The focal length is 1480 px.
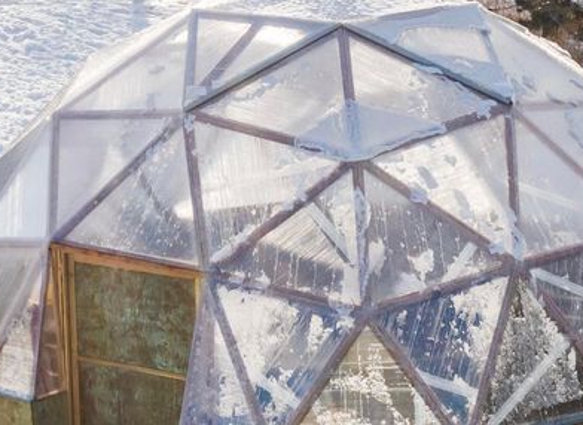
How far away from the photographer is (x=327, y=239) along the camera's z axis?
1028cm

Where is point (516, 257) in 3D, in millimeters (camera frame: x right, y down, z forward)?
(1587, 319, 10358)

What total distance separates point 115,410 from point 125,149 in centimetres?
197

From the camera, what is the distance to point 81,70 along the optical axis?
12.9m

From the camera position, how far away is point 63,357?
11008 millimetres

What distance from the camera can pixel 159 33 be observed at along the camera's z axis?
12194mm

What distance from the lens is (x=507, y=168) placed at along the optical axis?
35.6ft

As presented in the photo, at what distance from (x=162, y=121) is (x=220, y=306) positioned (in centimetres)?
170

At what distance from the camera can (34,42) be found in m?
23.7

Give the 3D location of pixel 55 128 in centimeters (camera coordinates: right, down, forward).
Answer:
(-185, -66, 1168)

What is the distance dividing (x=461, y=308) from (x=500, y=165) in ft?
4.11

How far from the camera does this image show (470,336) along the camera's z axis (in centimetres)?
1015

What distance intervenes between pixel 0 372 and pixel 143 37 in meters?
3.14

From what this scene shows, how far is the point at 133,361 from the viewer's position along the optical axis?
10.9 m

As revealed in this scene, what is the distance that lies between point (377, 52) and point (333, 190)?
140cm

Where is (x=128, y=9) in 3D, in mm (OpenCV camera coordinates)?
(-2832, -3531, 25979)

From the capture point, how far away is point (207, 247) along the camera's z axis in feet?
34.1

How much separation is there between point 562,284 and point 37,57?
1419 cm
